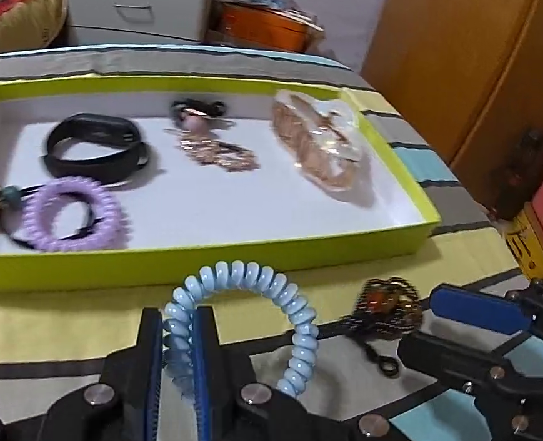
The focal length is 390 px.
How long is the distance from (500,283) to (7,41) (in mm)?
957

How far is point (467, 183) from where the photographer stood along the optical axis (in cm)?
82.4

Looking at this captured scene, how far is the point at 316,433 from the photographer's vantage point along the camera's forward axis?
7.1 cm

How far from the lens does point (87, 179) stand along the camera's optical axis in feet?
0.627

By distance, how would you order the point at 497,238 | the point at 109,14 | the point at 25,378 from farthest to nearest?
the point at 109,14 → the point at 497,238 → the point at 25,378

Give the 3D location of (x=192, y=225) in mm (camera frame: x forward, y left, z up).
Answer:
(208, 43, -3)

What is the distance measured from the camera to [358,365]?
0.185 m

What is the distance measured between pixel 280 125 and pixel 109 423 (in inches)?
9.64

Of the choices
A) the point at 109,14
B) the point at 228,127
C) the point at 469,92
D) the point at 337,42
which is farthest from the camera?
the point at 337,42

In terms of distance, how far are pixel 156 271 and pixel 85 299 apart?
0.122ft

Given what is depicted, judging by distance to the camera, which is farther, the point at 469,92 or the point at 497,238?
the point at 469,92

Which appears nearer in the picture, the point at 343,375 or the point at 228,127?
the point at 343,375

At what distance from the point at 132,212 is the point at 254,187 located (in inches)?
3.21

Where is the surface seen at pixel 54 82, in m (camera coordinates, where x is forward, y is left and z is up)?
(0.219, 0.143, 0.096)

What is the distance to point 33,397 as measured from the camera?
0.400 feet

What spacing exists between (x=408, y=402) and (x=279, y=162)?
0.179 metres

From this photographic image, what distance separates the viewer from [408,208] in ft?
0.847

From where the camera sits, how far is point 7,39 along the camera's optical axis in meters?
0.640

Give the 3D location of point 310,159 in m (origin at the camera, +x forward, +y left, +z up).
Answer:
(0.256, -0.027, 0.040)

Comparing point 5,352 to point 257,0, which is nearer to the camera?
point 5,352

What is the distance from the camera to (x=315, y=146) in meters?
0.248

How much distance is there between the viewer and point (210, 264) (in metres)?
0.174

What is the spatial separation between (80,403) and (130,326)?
3.78 inches
